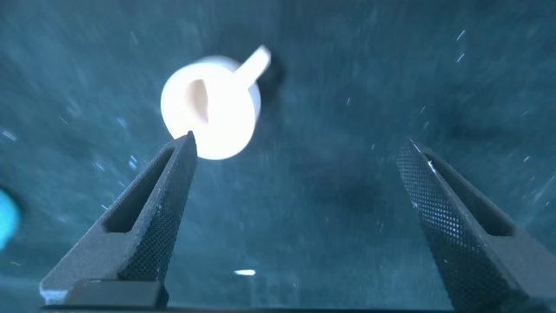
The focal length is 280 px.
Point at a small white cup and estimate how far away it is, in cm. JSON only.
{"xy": [211, 106], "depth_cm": 19.7}
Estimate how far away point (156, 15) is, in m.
0.172
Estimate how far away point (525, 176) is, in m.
0.210
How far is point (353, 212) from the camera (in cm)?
24.0
